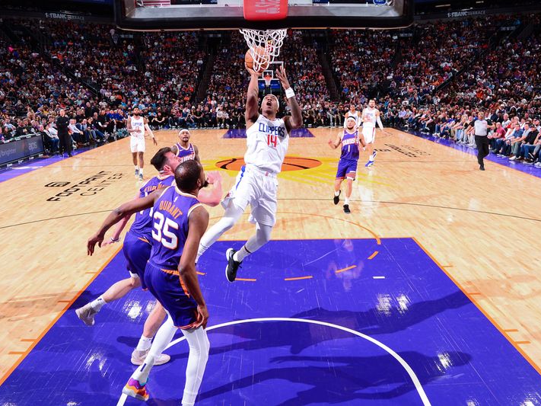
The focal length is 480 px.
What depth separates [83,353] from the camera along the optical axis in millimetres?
4497

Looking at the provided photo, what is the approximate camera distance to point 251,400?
3777 mm

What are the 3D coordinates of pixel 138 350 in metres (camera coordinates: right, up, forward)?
(-1.18, -1.32, 4.29)

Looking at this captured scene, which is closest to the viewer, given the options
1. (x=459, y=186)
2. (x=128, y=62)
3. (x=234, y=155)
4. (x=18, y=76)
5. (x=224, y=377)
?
(x=224, y=377)

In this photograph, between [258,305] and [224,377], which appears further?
[258,305]

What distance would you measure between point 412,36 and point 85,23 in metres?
24.4

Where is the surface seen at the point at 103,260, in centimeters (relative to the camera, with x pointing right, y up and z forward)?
(-242, -84, 694)

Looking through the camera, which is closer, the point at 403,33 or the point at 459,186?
the point at 459,186

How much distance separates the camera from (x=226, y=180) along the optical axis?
12557mm

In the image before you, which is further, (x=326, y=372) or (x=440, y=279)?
(x=440, y=279)

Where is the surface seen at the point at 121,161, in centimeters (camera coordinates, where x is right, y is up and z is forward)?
(-503, 141, 1617)

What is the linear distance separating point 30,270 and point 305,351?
4.24 meters

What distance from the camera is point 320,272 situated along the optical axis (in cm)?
635

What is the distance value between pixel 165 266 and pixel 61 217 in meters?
6.78

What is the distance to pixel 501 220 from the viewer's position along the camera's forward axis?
867cm

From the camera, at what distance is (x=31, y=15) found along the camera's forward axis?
32962 millimetres

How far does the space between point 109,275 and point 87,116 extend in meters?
18.7

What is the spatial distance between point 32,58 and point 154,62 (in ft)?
25.3

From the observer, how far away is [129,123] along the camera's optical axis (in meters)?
12.2

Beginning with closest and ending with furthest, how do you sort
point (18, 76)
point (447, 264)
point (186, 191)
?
point (186, 191) < point (447, 264) < point (18, 76)

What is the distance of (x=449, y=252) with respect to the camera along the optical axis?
7049mm

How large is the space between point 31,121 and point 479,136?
1557 cm

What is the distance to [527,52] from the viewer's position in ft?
96.5
